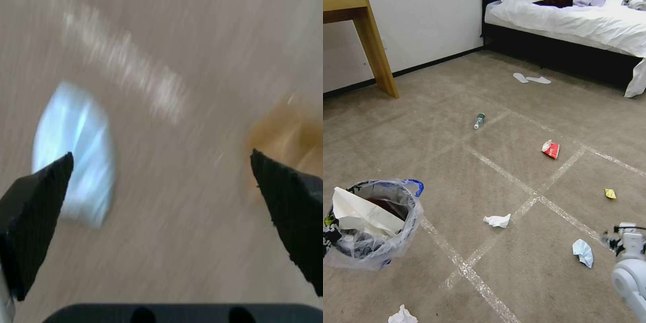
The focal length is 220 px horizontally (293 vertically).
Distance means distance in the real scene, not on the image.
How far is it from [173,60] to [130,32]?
0.233 ft

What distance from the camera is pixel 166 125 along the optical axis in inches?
12.13

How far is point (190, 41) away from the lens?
0.351 metres

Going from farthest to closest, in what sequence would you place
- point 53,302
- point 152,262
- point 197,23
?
point 197,23
point 152,262
point 53,302

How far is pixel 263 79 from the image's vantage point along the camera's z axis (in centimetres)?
40.2

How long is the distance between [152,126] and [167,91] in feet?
0.162

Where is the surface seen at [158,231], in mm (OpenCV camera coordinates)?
(-5, 66, 277)

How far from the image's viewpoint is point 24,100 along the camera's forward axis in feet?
0.789

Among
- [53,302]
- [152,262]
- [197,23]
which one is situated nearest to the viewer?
[53,302]

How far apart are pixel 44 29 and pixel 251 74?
0.331 m

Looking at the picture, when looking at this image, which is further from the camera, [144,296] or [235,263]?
[235,263]

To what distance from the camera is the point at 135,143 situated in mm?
285

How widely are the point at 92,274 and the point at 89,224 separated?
0.041 meters

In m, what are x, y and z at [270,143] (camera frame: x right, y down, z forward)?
(0.157, -0.019, 0.327)

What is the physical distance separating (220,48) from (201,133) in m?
0.128

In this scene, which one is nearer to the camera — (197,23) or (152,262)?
(152,262)

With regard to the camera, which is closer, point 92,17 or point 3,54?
point 3,54

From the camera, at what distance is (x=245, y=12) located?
1.364 ft

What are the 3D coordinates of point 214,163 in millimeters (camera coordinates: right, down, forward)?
(78, 2, 329)

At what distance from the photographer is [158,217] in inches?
11.02

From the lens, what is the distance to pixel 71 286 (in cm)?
22.8

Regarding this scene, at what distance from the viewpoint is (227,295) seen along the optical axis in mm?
300

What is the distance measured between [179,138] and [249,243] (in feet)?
0.507
